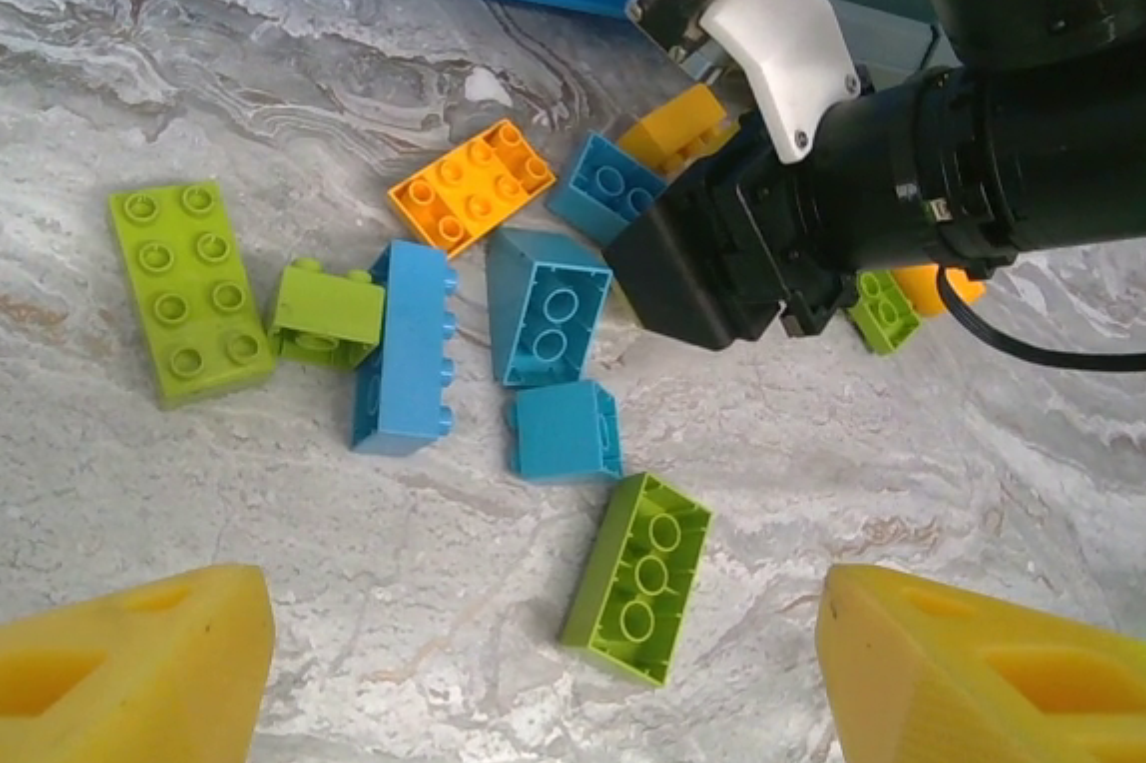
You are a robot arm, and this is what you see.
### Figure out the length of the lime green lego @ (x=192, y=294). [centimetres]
7

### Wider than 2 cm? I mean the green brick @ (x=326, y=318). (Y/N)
Y.

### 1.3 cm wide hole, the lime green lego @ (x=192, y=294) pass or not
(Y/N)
N.

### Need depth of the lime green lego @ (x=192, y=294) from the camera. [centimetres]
23

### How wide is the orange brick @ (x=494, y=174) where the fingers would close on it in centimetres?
3

